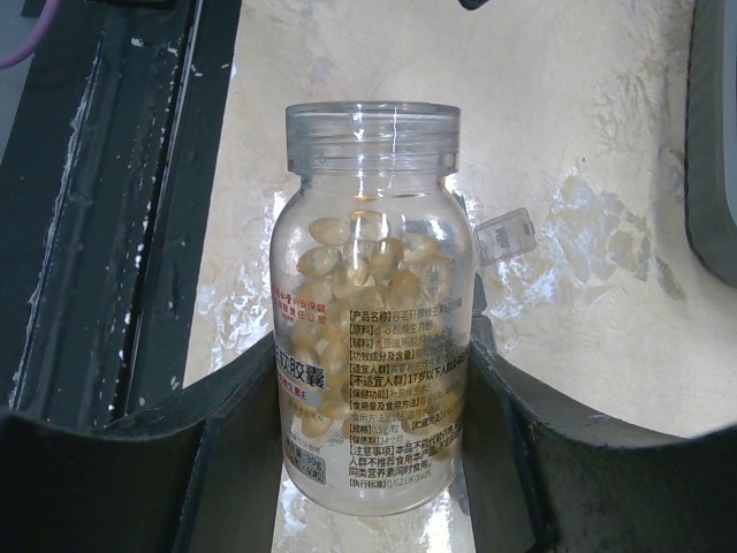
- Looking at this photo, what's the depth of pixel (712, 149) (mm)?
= 288
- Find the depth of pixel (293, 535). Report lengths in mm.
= 271
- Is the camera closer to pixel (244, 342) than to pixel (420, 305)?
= no
